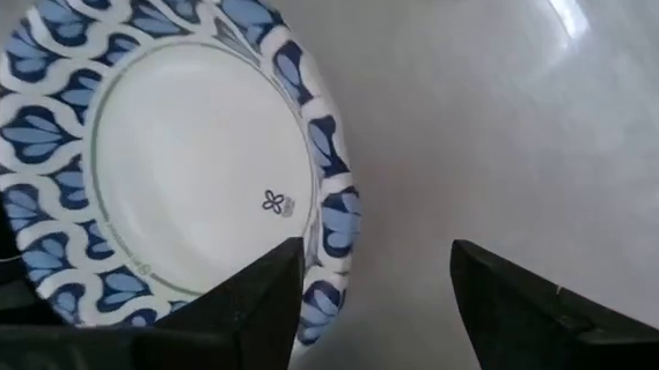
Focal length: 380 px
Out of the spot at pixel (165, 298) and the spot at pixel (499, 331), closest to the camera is the spot at pixel (499, 331).
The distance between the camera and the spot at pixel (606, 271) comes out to 15.1 centimeters.
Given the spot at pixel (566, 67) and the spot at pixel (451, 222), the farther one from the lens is the spot at pixel (451, 222).
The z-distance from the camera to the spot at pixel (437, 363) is 18.4 centimeters.
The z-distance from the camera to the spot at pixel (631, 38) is 13.7 centimeters.
